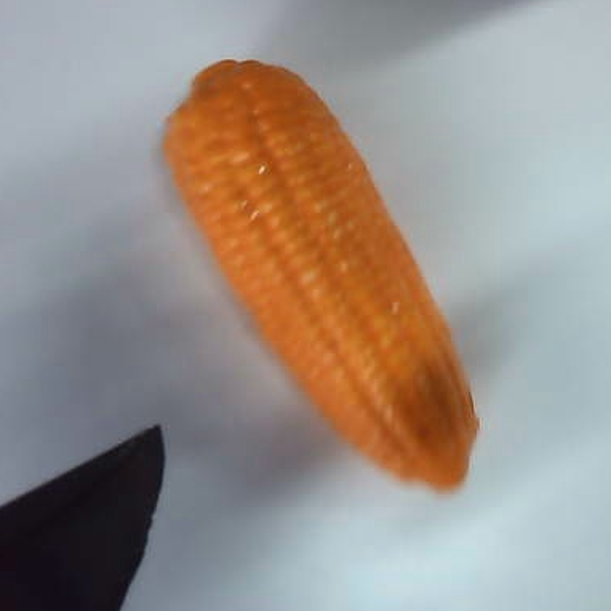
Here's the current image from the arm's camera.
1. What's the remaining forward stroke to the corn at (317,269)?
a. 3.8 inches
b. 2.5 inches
b.
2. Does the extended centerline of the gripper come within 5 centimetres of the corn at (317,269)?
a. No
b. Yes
b.
